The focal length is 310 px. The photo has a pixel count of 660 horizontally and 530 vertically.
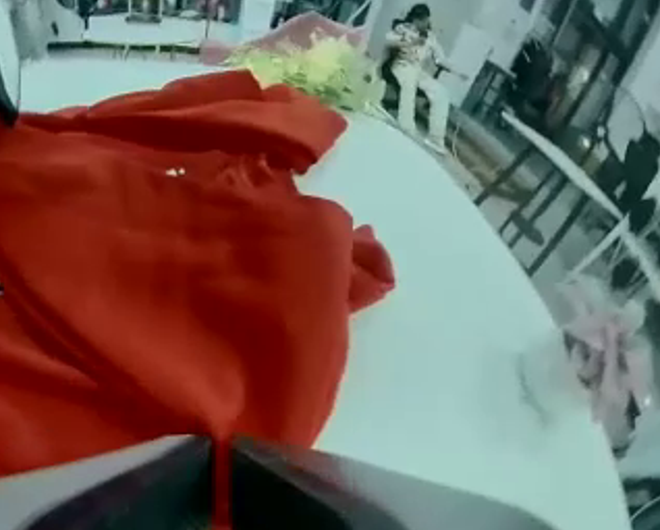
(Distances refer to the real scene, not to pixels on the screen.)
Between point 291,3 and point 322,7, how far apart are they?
1.300 ft

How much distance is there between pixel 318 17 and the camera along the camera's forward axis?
116.4 centimetres

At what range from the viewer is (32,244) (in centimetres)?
12.1

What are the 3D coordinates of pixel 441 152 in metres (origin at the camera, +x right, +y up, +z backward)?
(1.146, 1.105, -3.215)

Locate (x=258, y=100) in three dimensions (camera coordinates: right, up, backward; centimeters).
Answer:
(-5.6, 14.9, -26.3)

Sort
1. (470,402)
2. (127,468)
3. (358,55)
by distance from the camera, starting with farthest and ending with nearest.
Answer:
(358,55)
(470,402)
(127,468)

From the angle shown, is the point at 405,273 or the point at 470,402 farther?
the point at 405,273

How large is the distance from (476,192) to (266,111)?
9.851 ft

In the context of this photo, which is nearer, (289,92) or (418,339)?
(418,339)

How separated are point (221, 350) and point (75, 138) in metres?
0.213

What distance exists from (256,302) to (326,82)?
37.4cm

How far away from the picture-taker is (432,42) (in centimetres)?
303.4

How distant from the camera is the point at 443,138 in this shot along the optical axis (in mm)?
3295

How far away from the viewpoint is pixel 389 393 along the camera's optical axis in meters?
0.178

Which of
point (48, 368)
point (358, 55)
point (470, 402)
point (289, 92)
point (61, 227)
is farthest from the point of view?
point (358, 55)

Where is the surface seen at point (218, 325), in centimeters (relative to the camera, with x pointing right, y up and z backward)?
(-4.7, -2.6, -12.9)

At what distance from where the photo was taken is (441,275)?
27.5 cm

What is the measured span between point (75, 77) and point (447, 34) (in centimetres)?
440.1

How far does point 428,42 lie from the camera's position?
118.07 inches

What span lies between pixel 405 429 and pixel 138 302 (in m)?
0.156

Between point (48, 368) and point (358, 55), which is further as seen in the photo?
point (358, 55)

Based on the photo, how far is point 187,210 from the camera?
6.00 inches

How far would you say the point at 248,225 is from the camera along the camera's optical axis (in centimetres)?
15.6
